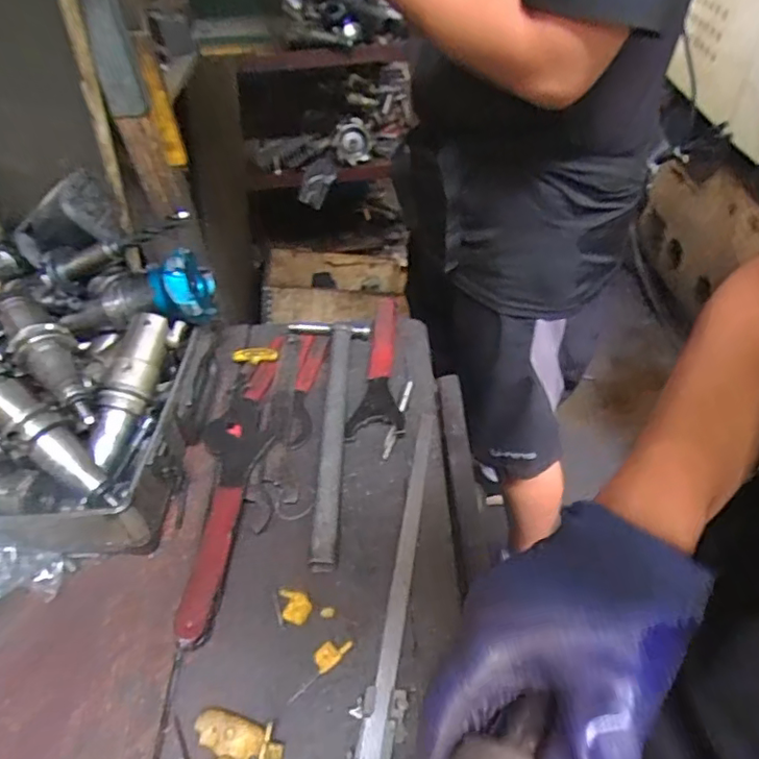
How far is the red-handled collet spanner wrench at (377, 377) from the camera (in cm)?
73.4
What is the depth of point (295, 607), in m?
0.53
